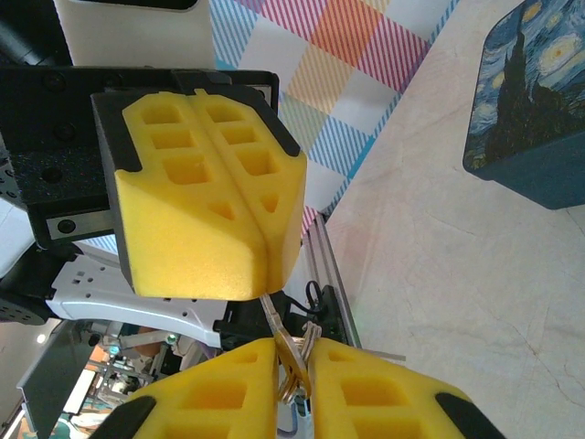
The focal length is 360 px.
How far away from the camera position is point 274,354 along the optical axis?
0.081 metres

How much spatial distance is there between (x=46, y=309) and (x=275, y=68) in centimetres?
47.0

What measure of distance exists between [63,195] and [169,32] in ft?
0.221

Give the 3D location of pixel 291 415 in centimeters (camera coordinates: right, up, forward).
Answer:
(0.4, -25.6, 46.8)

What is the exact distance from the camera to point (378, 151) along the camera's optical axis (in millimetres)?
567

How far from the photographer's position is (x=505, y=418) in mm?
229

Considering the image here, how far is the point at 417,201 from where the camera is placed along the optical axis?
0.415 meters

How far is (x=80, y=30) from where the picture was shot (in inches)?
4.37

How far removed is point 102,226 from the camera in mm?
141

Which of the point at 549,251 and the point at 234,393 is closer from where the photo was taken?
the point at 234,393

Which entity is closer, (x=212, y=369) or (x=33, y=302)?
(x=212, y=369)

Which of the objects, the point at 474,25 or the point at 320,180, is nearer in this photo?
the point at 474,25

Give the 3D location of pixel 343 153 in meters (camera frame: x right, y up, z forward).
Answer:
(0.102, 0.125, 0.663)

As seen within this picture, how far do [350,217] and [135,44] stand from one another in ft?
1.571

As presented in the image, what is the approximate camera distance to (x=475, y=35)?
0.430 metres

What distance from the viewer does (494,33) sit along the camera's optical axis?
264 mm

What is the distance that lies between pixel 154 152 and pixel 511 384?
263 millimetres
